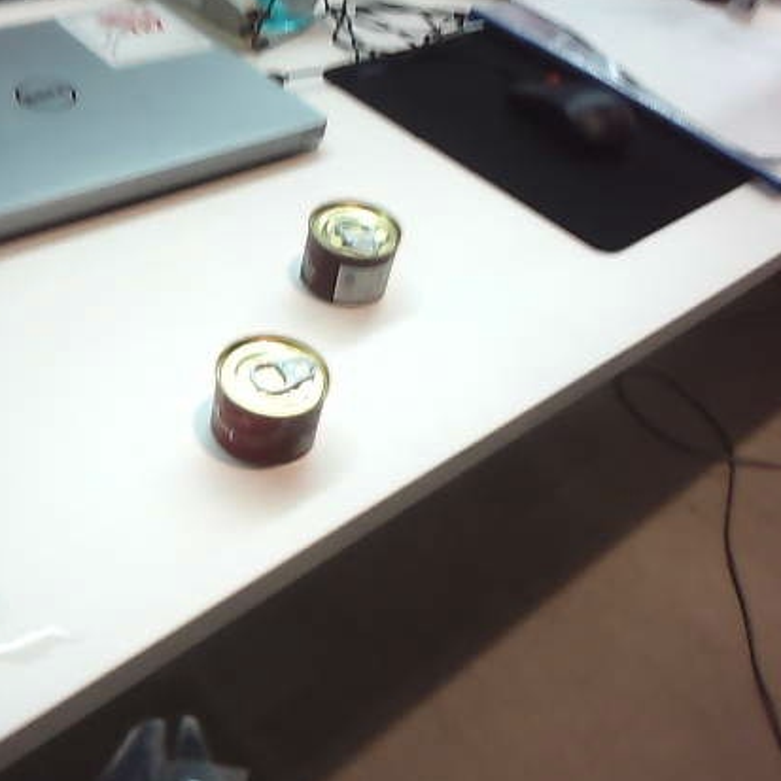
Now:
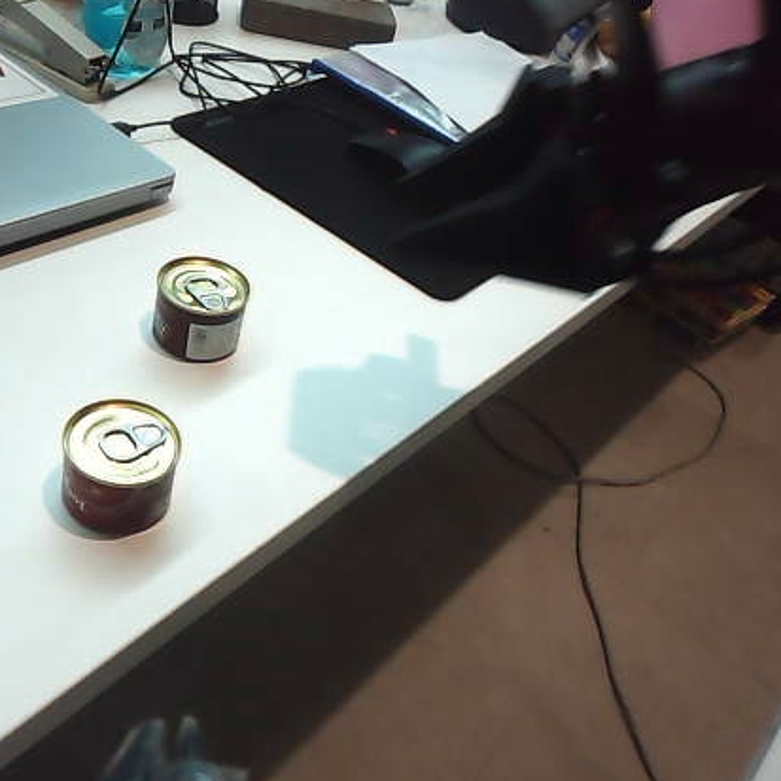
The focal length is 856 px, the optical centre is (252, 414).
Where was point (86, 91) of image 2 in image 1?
[240, 43]
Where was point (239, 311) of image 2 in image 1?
[389, 255]
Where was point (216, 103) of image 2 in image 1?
[369, 54]
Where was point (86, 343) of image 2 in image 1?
[236, 284]
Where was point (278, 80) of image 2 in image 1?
[433, 31]
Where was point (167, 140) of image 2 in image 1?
[319, 91]
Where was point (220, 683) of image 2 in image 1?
[341, 639]
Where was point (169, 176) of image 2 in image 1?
[320, 124]
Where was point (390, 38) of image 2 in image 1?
out of view
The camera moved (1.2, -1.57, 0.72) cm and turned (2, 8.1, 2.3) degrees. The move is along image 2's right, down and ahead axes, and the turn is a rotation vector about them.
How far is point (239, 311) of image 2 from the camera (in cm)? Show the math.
Same point in image 1: (389, 255)
Lens distortion: small
Corrected for the turn = (389, 255) rotated by (-2, -8.1, -2.3) degrees = (261, 285)
Parallax in y = 285 − 311 = -26 px
Pixels from centre = 285 − 414 = -129 px
Depth = (focal length × move down − pixels from centre × move ahead) ÷ parallax = (856 × (-1.57) − (-129) × 0.72) ÷ (-26) = (-1343.92 − (-92.88)) ÷ (-26) = -1251.04 ÷ (-26) = 48.1 cm
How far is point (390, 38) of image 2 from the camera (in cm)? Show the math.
Same point in image 1: out of view, so can't triangulate
Depth by eye ≈ 91.4 cm
